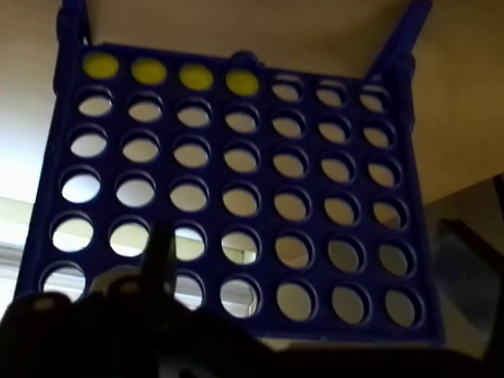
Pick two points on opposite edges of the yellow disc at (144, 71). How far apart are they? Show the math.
Actual size: about 2.6 cm
Endpoints: (131, 71), (166, 71)
Size in pixels = 166 - 131 = 35 px
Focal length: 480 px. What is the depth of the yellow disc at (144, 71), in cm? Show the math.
Depth = focal length * actual size / size in pixels = 480 * 2.6 / 35 = 35.7 cm
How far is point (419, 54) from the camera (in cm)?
42.5
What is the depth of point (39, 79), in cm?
47.0
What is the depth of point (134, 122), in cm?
33.7
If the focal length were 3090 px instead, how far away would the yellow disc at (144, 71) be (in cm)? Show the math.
Depth = focal length * actual size / size in pixels = 3090 * 2.6 / 35 = 229.5 cm
